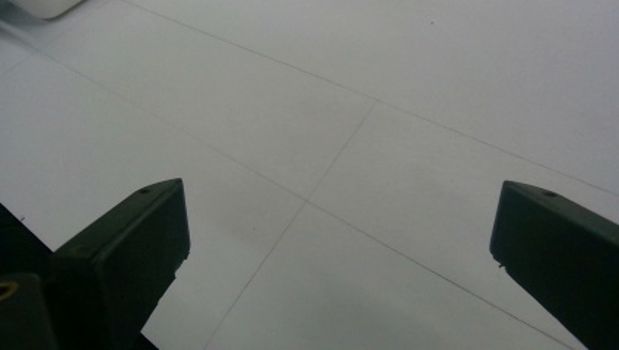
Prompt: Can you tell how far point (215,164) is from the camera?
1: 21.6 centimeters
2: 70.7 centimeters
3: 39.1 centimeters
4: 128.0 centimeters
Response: 1

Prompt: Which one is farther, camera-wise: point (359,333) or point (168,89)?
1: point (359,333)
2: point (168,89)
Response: 2

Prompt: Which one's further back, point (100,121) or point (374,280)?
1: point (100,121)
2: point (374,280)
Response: 1

